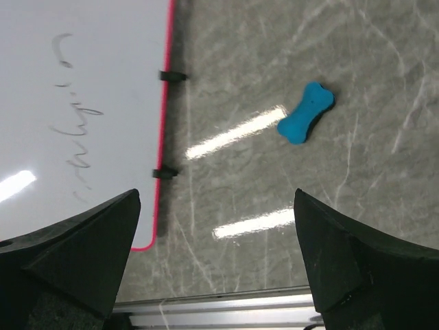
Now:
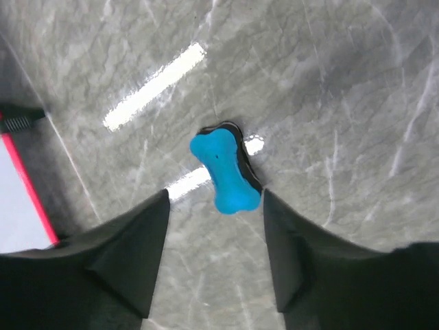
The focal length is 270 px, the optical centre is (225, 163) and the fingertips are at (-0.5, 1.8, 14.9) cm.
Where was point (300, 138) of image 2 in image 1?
[333, 116]
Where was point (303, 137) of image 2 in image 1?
[335, 115]
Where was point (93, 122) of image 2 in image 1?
[211, 88]
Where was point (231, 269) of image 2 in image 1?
[265, 214]
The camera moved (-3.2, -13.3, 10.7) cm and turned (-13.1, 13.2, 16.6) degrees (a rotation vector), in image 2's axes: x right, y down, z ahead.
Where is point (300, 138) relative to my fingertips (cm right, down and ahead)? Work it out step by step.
Match in image 1: (333, 116)
Lens distortion: small
Without the rotation = (333, 116) rotated by (13.1, -13.2, -16.6) degrees = (245, 33)
Shift in y = 33 − 138 = -105 px
Pixels from centre = 33 − 163 = -130 px
Depth = (focal length × move down − pixels from centre × move ahead) ÷ shift = (270 × (-13.3) − (-130) × 10.7) ÷ (-105) = (-3591 − (-1391)) ÷ (-105) = -2200 ÷ (-105) = 21.0 cm
Right of the camera = (x − centre x) × depth ÷ focal length = (300 − 225) × 21.0 ÷ 270 = 5.8 cm
Down from the camera = (y − centre y) × depth ÷ focal length = (138 − 163) × 21.0 ÷ 270 = -1.9 cm
From the fingertips = (right, down, depth) − fingertips = (5.8, -1.9, 21.0) − (-0.5, 1.8, 14.9) = (6.3, -3.7, 6.1) cm
Between the fingers? no
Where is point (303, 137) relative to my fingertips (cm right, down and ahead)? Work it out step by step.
Match in image 1: (335, 115)
Lens distortion: small
Without the rotation = (335, 115) rotated by (13.1, -13.2, -16.6) degrees = (247, 31)
Shift in y = 31 − 137 = -106 px
Pixels from centre = 31 − 163 = -132 px
Depth = (focal length × move down − pixels from centre × move ahead) ÷ shift = (270 × (-13.3) − (-132) × 10.7) ÷ (-106) = (-3591 − (-1412.4)) ÷ (-106) = -2178.6 ÷ (-106) = 20.6 cm
Right of the camera = (x − centre x) × depth ÷ focal length = (303 − 225) × 20.6 ÷ 270 = 6.0 cm
Down from the camera = (y − centre y) × depth ÷ focal length = (137 − 163) × 20.6 ÷ 270 = -2.0 cm
From the fingertips = (right, down, depth) − fingertips = (6.0, -2.0, 20.6) − (-0.5, 1.8, 14.9) = (6.5, -3.8, 5.7) cm
Between the fingers? no
